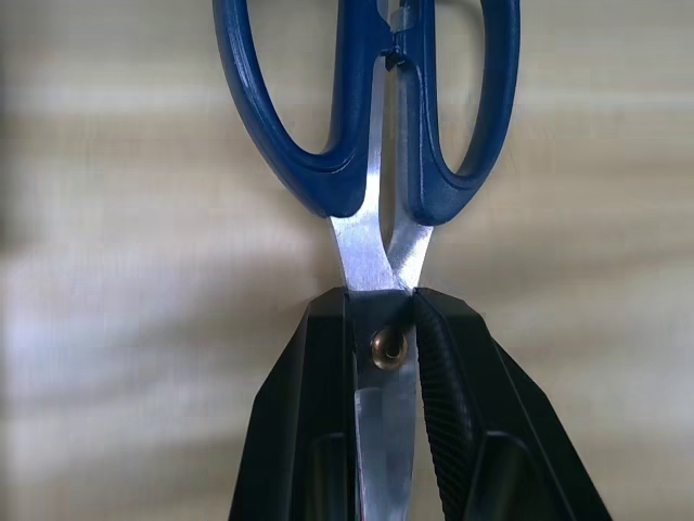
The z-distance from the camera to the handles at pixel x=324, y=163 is 91 millimeters.
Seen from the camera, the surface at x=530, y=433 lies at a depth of 61 millimeters.
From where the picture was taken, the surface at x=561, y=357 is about 114 millimeters away.
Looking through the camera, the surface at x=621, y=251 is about 122 millimeters away.
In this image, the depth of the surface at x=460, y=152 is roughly 117 millimeters.
